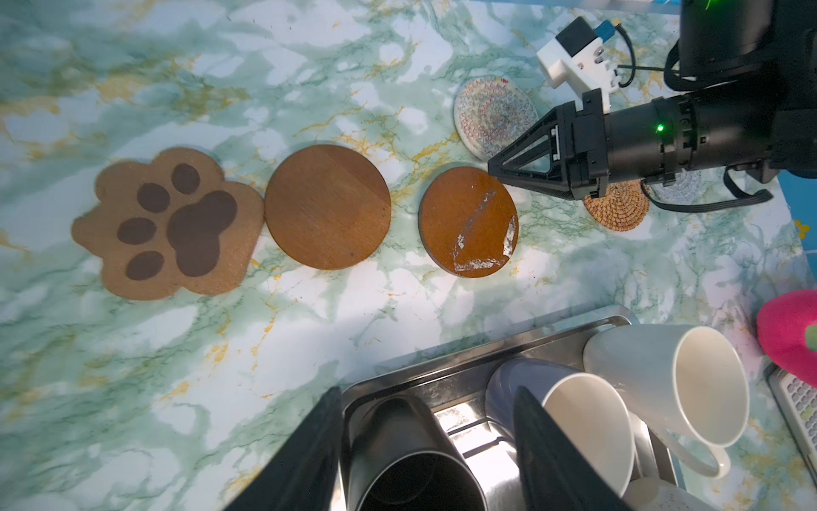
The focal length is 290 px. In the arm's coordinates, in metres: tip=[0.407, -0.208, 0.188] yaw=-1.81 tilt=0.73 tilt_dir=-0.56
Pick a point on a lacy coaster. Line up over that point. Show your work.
Lacy coaster: at (492, 115)
Going straight down, the gripper lands at: (370, 341)
Gap right in the image ≈ 0.127 m
Gap up in the image ≈ 0.227 m
Image right, in the arm's axes = (cos(yaw), sin(yaw)) = (cos(-1.81), sin(-1.81)) = (-0.237, -0.972)
Image up, in the arm's axes = (-sin(yaw), cos(yaw)) = (0.972, -0.237)
Move = gap right · image right + gap up · image up = 0.127 · (-0.237, -0.972) + 0.227 · (0.972, -0.237) = (0.191, -0.177) m
Target = tip + move = (0.407, -0.208) + (0.191, -0.177) = (0.598, -0.385) m
Distance to move = √(0.191² + (-0.177)²) = 0.260 m
Lined up already (within 0.02 m)? 0.260 ≥ 0.02, so no
